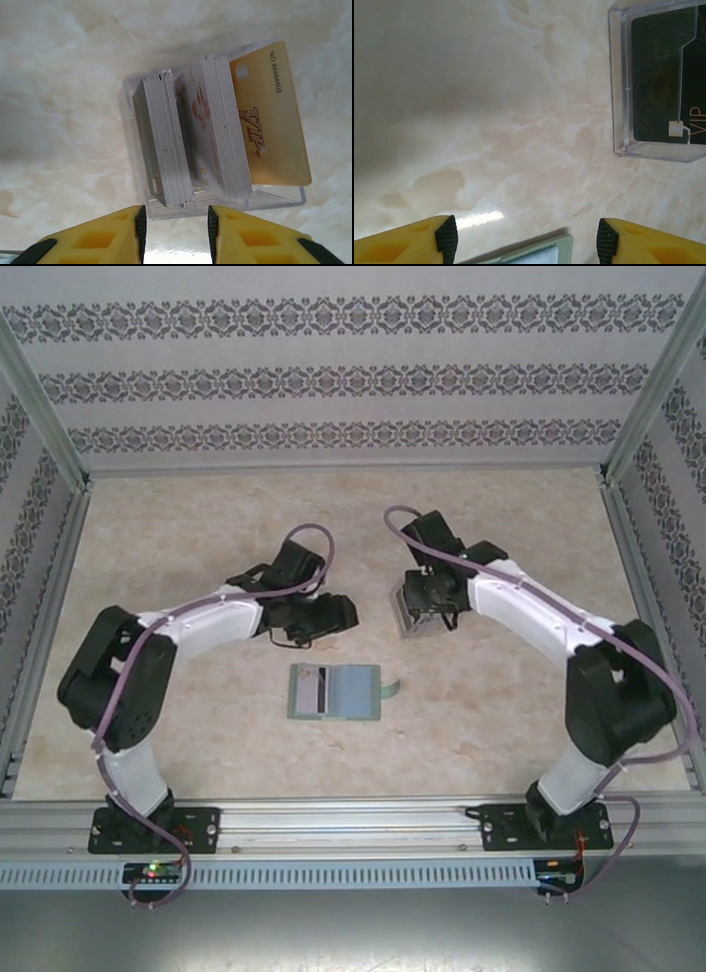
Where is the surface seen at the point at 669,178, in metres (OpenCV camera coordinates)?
(0.139, 0.046, 0.253)

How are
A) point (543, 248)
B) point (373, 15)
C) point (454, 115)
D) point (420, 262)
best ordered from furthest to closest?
1. point (543, 248)
2. point (454, 115)
3. point (373, 15)
4. point (420, 262)

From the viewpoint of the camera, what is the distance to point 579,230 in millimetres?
192

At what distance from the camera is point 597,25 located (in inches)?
6.53

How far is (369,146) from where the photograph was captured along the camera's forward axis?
0.107 metres

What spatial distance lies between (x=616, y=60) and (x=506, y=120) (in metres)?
0.096

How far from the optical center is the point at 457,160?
0.129 meters

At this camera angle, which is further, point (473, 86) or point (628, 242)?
point (473, 86)

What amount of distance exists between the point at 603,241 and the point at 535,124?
0.080 meters

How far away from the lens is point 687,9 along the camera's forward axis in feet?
0.493

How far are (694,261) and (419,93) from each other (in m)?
0.116

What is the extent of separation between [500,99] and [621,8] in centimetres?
11.0

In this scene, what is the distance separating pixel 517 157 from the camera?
0.149 meters

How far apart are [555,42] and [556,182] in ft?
0.291

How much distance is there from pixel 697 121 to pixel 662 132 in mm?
22

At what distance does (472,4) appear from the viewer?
12.0 cm

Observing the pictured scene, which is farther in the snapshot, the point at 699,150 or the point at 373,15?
the point at 699,150

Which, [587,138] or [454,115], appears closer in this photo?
[454,115]

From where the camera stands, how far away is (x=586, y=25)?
0.529ft

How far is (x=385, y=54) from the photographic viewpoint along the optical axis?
104 mm

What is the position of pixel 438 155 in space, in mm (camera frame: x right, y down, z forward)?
(-45, 11, 124)

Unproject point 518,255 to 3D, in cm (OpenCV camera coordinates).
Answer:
(-0.7, 7.9, 16.0)

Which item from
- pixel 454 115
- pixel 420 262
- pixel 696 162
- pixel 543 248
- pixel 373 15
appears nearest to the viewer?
pixel 420 262
